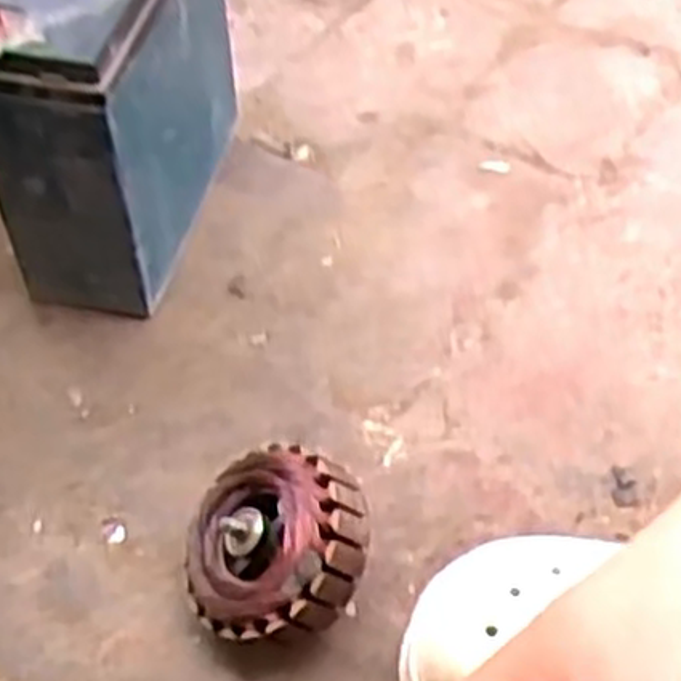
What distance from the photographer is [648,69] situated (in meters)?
0.817

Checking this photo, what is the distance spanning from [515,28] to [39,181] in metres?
0.407

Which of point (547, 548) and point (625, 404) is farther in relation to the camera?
point (625, 404)

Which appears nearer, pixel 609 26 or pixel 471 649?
pixel 471 649

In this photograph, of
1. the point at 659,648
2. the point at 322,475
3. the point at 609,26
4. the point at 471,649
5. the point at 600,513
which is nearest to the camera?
the point at 659,648

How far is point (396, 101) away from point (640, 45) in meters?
0.191

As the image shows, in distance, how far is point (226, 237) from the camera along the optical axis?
70.8 centimetres

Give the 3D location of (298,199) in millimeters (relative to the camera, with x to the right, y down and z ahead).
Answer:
(-26, -88, 732)

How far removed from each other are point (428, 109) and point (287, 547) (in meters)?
0.391

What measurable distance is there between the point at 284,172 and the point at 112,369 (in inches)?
7.26

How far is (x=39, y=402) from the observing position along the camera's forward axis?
2.051 feet

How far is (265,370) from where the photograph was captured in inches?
25.19

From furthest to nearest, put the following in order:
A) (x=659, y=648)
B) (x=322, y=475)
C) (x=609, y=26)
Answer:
(x=609, y=26) > (x=322, y=475) > (x=659, y=648)

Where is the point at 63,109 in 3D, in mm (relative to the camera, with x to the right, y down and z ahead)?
(-132, -110, 568)

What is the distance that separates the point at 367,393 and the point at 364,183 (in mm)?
176

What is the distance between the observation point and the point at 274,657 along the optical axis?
0.521 metres

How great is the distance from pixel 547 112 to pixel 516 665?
607 millimetres

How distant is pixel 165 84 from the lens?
0.631 meters

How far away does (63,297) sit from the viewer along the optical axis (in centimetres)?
66.9

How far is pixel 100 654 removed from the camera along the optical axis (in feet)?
1.718

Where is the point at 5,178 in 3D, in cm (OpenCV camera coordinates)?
(-17.1, -8.3, 60.9)

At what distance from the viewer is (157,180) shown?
63.7 cm
